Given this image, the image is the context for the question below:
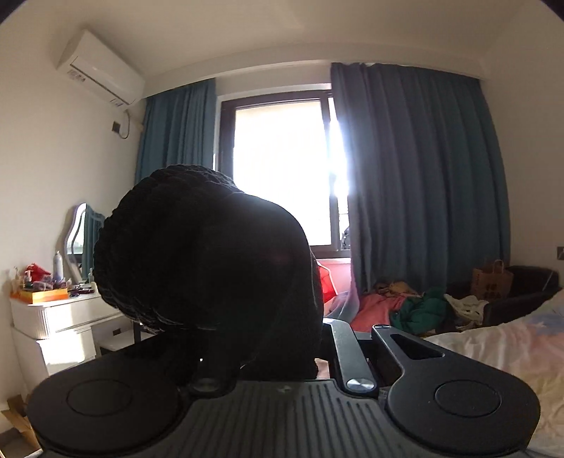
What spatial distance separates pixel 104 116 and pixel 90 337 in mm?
1693

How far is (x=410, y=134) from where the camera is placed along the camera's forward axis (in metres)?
1.688

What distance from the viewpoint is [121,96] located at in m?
1.638

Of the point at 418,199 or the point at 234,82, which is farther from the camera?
the point at 234,82

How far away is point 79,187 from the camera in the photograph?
1427 mm

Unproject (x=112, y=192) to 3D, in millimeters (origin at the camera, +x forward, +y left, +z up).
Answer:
(1783, 1413, 432)

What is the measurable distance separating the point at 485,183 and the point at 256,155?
75.95 inches

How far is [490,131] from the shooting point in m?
1.555

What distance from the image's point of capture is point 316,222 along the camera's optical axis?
2058 mm

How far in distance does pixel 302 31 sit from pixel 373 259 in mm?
1801

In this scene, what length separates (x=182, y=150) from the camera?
78.61 inches

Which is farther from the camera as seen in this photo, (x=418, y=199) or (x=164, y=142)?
(x=164, y=142)

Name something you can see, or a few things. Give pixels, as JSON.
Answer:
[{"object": "bright window", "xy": [282, 169]}, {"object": "black garment", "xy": [208, 267]}, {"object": "white dresser", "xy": [53, 323]}]

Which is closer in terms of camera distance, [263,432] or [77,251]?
[263,432]

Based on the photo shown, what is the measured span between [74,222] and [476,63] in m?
3.382

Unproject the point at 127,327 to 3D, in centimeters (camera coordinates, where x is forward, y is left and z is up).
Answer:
(180.0, 128.7, -66.5)

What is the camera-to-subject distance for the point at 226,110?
2.162 meters

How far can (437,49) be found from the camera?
1.466m
